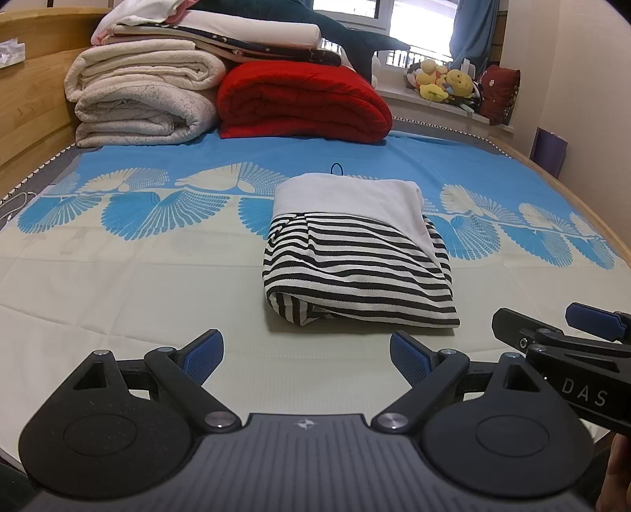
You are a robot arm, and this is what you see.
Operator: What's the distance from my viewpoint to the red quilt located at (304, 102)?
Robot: 800 mm
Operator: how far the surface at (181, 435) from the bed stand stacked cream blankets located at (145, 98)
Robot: 975 mm
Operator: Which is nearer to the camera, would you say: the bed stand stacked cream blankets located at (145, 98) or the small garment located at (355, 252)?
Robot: the small garment
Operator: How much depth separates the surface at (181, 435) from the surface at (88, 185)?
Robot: 519 mm
